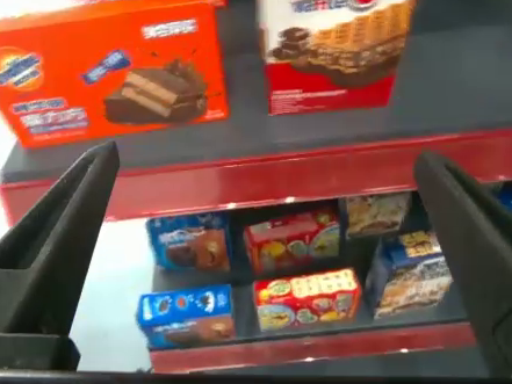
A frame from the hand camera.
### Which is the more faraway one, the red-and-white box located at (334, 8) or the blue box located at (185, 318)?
The blue box.

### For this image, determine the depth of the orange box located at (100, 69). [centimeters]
Approximately 25 centimeters.

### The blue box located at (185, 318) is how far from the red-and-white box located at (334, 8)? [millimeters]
About 413 millimeters.

